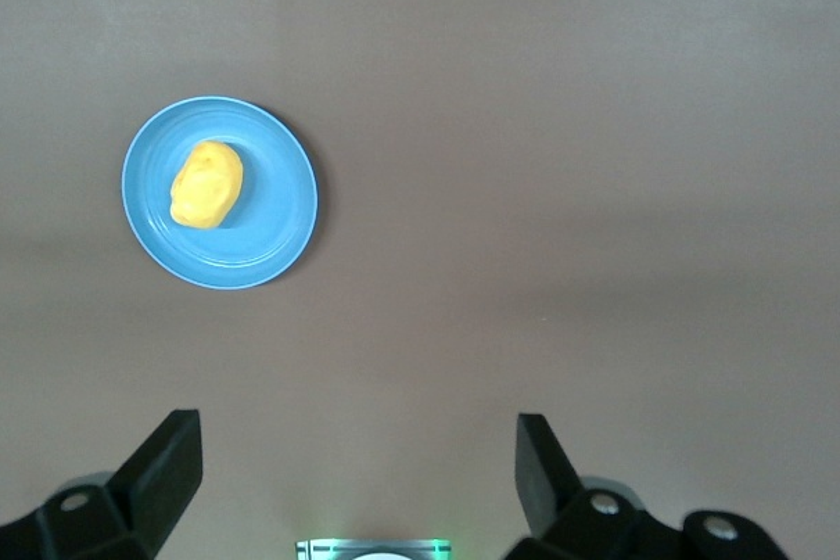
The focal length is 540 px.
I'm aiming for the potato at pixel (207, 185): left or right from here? left
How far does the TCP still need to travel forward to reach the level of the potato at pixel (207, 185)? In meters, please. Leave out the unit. 0.354
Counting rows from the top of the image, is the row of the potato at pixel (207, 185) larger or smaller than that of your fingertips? smaller
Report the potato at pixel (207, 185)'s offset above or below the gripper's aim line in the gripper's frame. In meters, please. up: 0.062
